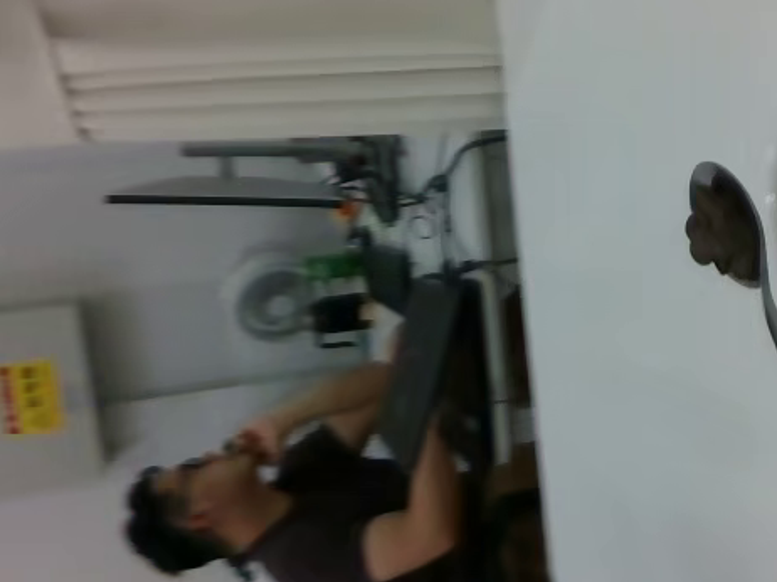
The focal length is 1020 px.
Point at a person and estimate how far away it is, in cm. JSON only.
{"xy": [318, 530], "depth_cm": 194.6}
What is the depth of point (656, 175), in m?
0.571
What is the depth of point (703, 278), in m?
0.532
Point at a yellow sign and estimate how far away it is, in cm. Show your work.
Pixel: (31, 399)
Endpoints: (24, 362), (37, 433)
Size in the image = sqrt((37 - 24)**2 + (433 - 362)**2) = 72 px
Real size ~ 20.1 cm
Depth = focal length * real size / size in the image = 1020 * 20.1 / 72 = 284.8 cm
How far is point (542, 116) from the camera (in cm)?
74.8
